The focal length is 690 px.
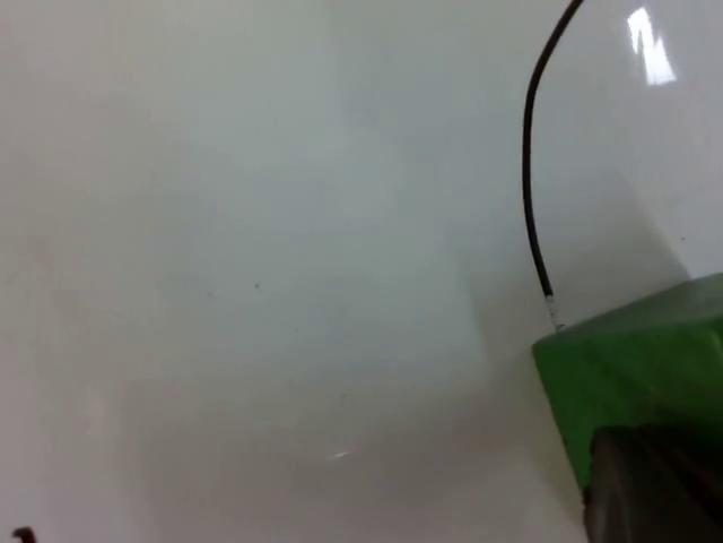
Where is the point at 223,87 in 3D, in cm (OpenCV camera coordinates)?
(-3.0, -4.1, 14.5)

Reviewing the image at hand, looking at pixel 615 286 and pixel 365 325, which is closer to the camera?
pixel 365 325

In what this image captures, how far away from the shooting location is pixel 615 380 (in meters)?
0.13

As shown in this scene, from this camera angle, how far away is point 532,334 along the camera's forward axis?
160 mm

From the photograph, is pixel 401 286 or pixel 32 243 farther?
pixel 401 286

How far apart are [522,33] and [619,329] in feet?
0.27

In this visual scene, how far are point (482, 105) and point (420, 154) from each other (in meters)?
0.02

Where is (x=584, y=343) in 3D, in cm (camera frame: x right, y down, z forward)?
(4.2, 1.2, 13.5)

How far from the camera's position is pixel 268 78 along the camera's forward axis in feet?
0.49

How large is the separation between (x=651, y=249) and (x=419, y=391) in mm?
72

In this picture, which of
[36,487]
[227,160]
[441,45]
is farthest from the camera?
[441,45]

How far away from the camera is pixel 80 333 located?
0.13 metres

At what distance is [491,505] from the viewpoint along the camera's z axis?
0.15 metres

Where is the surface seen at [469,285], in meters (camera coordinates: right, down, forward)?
(0.023, 0.000, 0.156)

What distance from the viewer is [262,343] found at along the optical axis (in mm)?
139

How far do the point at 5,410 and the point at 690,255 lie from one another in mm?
159

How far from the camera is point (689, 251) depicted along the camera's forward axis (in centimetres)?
17.8

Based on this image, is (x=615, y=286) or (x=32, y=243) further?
(x=615, y=286)

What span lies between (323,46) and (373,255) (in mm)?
48

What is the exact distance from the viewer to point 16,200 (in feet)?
0.42

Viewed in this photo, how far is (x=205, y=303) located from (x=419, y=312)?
0.05 meters

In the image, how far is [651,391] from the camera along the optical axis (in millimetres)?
117

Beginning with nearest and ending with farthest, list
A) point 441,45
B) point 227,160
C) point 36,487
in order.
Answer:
point 36,487, point 227,160, point 441,45
